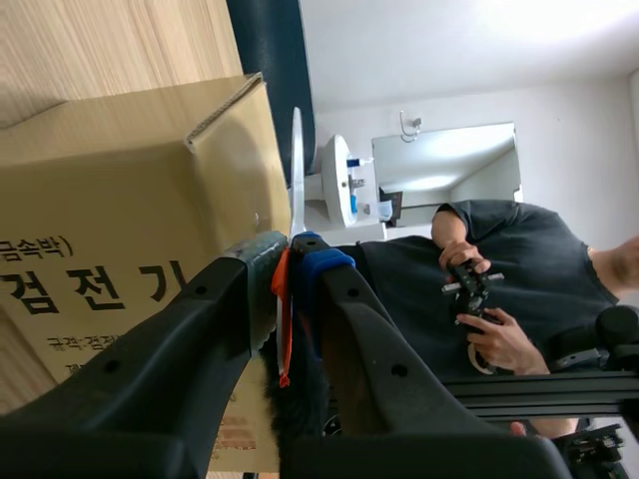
camera to pixel (441, 124) distance pls
about 251.5 cm

camera to pixel (49, 360) distance pls
about 16.6 cm

camera to pixel (470, 293) distance pls
about 79.5 cm

camera to pixel (368, 189) distance pls
about 257.7 cm

